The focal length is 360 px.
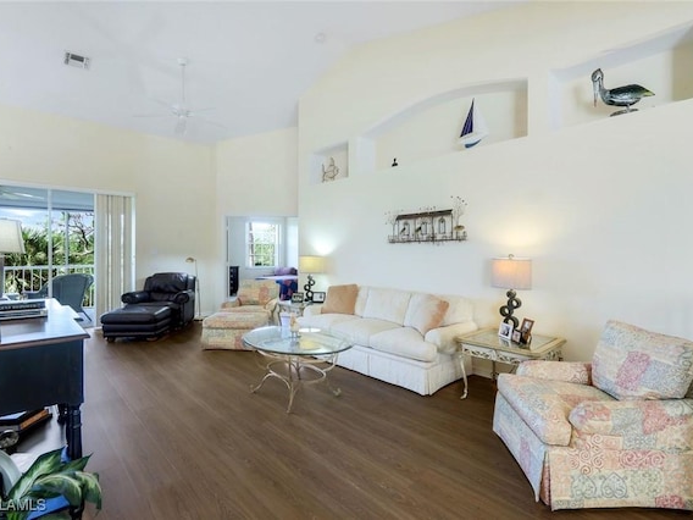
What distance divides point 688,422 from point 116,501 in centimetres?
306

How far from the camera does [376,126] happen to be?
4.86 metres

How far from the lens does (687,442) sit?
1.82m

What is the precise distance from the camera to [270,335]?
3.58 metres

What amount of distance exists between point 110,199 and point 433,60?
5656 millimetres

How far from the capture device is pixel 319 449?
8.01 feet

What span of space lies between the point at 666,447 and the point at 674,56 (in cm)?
312

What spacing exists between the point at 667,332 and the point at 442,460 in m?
2.09

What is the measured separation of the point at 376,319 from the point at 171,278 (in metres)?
3.90

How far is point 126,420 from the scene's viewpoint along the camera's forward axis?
2.85 metres

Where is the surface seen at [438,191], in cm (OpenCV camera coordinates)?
(110, -82, 421)

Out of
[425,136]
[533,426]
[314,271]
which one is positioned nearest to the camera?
[533,426]

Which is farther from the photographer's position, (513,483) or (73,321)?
(73,321)

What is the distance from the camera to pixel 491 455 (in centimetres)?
236

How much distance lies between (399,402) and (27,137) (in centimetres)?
648

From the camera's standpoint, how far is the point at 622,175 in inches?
116

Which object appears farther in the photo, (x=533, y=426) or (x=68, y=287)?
(x=68, y=287)

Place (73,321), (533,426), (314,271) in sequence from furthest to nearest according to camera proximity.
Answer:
(314,271), (73,321), (533,426)

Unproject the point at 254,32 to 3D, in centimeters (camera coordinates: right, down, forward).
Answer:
(-117, -290, 455)

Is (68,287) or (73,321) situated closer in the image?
(73,321)

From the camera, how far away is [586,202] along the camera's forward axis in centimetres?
313

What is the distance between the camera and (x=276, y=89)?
5787mm

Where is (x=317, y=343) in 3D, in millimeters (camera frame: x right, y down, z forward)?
(-266, 787, 3351)
